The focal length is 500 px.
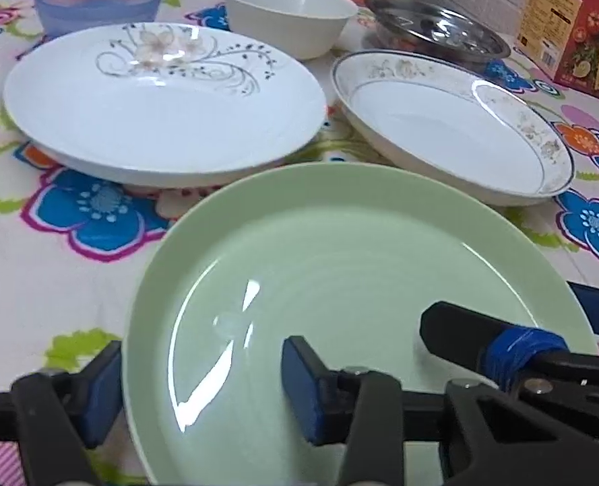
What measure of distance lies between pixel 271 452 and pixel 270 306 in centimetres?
4.9

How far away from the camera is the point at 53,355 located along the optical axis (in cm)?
16.2

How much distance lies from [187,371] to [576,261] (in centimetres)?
24.6

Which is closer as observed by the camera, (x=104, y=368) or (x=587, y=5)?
(x=104, y=368)

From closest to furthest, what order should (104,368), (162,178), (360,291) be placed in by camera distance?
(104,368) < (360,291) < (162,178)

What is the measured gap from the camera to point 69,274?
190 millimetres

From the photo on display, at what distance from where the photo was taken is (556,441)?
0.241 feet

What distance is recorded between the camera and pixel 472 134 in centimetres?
36.5

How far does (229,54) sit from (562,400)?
306 mm

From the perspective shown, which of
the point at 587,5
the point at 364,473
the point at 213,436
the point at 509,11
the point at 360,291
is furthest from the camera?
the point at 509,11

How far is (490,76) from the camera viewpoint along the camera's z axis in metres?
0.483

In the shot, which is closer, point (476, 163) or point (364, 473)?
point (364, 473)

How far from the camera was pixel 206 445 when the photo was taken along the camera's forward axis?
135 millimetres

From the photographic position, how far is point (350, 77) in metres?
0.337

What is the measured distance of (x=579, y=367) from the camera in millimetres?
109

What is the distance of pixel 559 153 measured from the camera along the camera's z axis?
12.63 inches

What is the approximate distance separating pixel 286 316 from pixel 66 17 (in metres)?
0.272

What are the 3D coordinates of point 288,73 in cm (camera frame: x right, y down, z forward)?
(-0.6, -10.8, 31.0)

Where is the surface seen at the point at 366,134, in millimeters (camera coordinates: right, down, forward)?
(39, -61, 280)

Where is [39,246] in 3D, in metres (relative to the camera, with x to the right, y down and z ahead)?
(-0.111, 0.002, 0.195)

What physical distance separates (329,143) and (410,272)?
137mm

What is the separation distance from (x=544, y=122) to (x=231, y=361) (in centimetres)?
31.2
